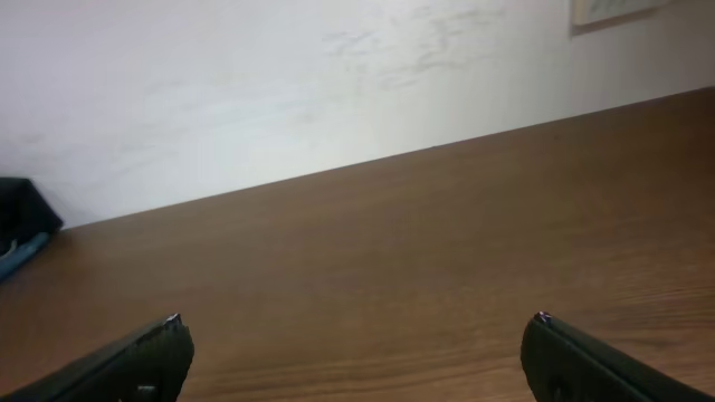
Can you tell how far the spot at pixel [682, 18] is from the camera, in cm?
52.9 centimetres
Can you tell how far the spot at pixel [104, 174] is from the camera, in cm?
63.1 centimetres
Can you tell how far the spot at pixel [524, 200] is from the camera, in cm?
42.3 centimetres
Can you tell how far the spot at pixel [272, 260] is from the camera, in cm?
43.7 centimetres
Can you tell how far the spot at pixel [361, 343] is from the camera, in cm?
30.3 centimetres
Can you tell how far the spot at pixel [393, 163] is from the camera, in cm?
59.2 centimetres
